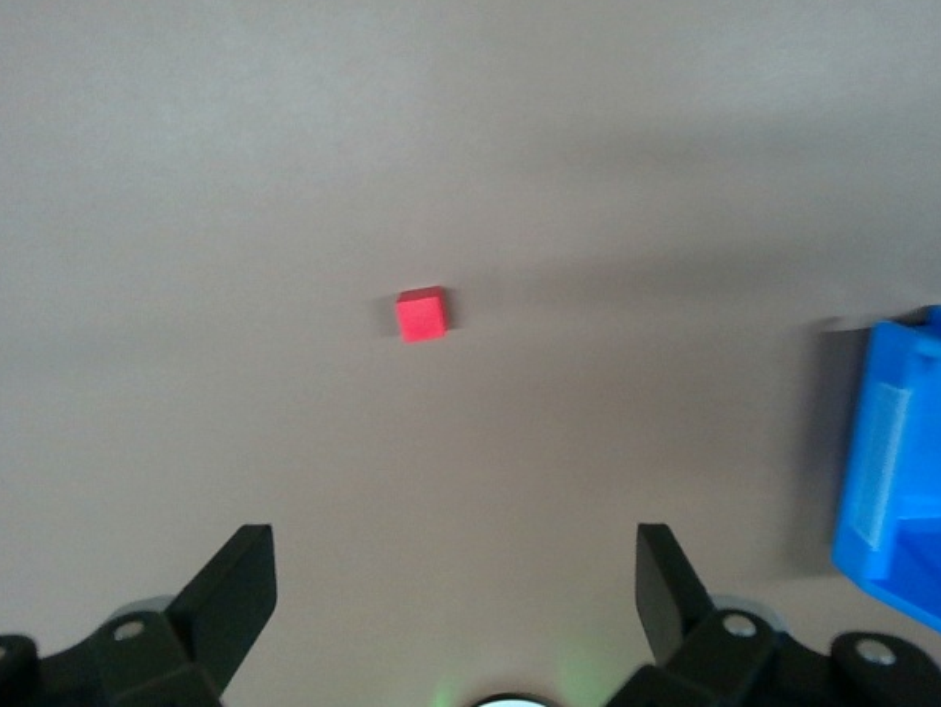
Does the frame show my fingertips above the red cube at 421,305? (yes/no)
No
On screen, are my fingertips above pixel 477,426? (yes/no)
No
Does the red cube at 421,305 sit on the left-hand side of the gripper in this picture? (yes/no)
Yes
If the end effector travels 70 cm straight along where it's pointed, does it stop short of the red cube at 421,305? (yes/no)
No
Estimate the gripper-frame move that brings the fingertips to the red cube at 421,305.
Left by 5.0 cm, up by 5.4 cm, forward by 34.2 cm
